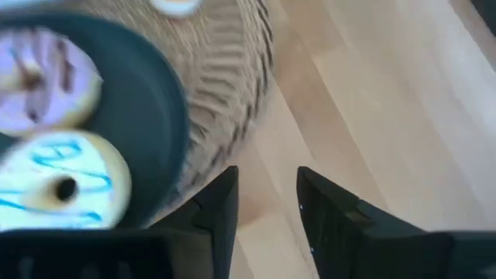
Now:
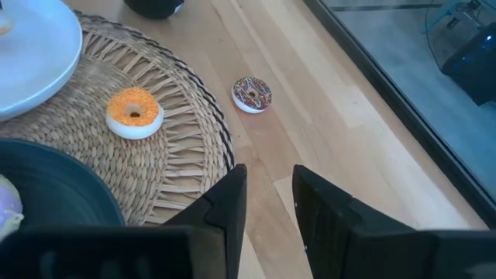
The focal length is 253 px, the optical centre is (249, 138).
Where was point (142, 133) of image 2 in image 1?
[184, 9]
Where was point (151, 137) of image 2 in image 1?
[193, 17]
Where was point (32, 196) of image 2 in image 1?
[101, 66]
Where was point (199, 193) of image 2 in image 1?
[242, 67]
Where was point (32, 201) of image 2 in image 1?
[103, 71]
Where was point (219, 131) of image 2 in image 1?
[258, 7]
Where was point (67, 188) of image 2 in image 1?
[128, 59]
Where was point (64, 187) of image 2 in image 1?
[125, 59]
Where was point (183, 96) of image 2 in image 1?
out of view
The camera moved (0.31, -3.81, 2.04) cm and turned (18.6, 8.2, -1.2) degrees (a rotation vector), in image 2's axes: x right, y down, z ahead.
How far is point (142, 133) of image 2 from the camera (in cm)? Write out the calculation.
Match in image 1: (184, 9)
Lens distortion: small
Without the rotation = (184, 9) rotated by (-18.6, -8.2, 1.2) degrees = (154, 96)
Shift in y = 96 − 133 = -37 px
Pixels from centre = 96 − 138 = -42 px
Depth = (focal length × move down − pixels from centre × move ahead) ÷ shift = (253 × (-3.81) − (-42) × 2.04) ÷ (-37) = (-963.93 − (-85.68)) ÷ (-37) = -878.25 ÷ (-37) = 23.7 cm
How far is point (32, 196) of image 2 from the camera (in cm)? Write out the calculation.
Match in image 1: (101, 66)
Lens distortion: small
Without the rotation = (101, 66) rotated by (-18.6, -8.2, 1.2) degrees = (56, 144)
Shift in y = 144 − 196 = -52 px
Pixels from centre = 144 − 138 = 6 px
Depth = (focal length × move down − pixels from centre × move ahead) ÷ shift = (253 × (-3.81) − 6 × 2.04) ÷ (-52) = (-963.93 − 12.24) ÷ (-52) = -976.17 ÷ (-52) = 18.8 cm
